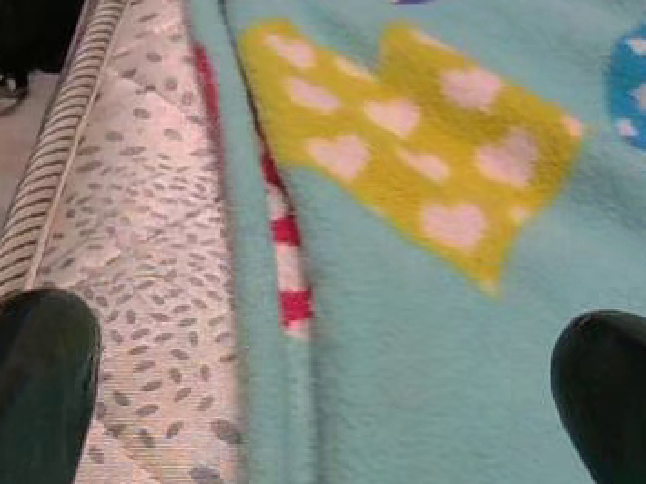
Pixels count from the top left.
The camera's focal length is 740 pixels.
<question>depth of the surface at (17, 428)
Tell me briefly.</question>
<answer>The camera sees the surface at (17, 428) at a depth of 70 mm.</answer>
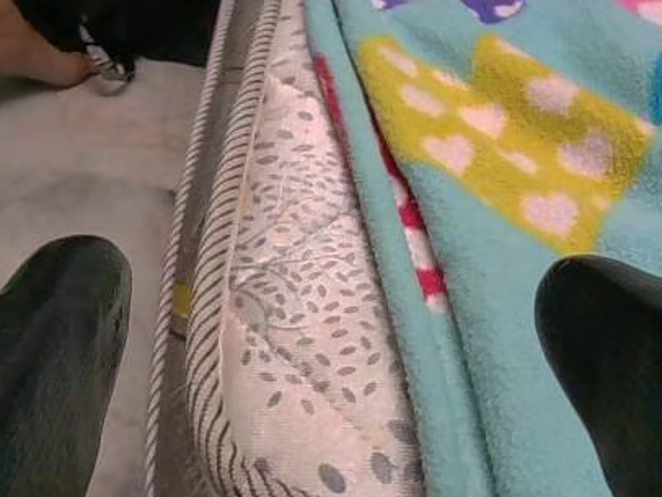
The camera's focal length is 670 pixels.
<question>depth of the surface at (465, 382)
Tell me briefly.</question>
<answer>The camera sees the surface at (465, 382) at a depth of 191 mm.</answer>
